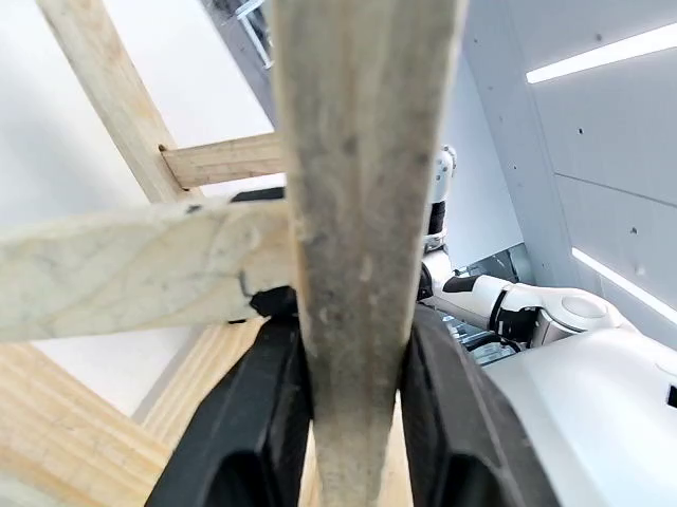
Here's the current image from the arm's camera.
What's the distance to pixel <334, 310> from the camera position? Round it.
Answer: Depth: 6 cm.
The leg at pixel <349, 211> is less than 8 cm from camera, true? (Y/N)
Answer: Y
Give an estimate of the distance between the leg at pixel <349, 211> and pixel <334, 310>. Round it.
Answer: Just about 2 cm.
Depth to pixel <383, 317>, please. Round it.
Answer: Close to 6 cm.
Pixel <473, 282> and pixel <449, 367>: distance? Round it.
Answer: roughly 40 cm
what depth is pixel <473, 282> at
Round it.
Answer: That's 43 cm.
